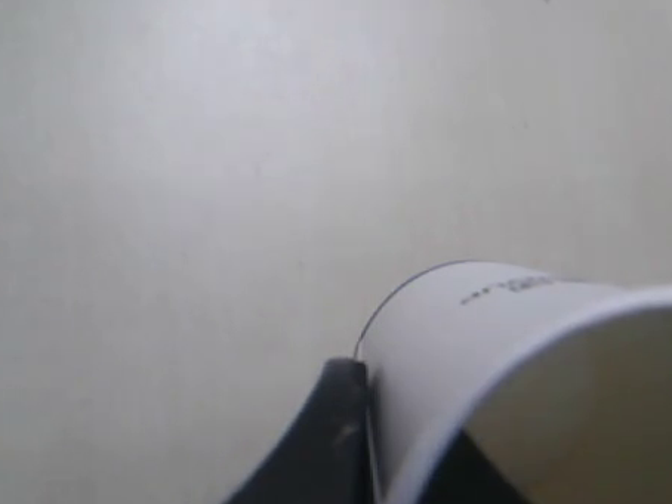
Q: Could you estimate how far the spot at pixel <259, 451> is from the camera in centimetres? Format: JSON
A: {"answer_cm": 18.6}
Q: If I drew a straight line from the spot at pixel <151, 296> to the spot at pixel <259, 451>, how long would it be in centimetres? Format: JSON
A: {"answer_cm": 4.8}
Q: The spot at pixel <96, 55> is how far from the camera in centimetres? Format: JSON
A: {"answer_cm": 21.1}
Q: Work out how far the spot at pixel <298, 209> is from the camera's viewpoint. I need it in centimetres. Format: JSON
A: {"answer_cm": 20.9}
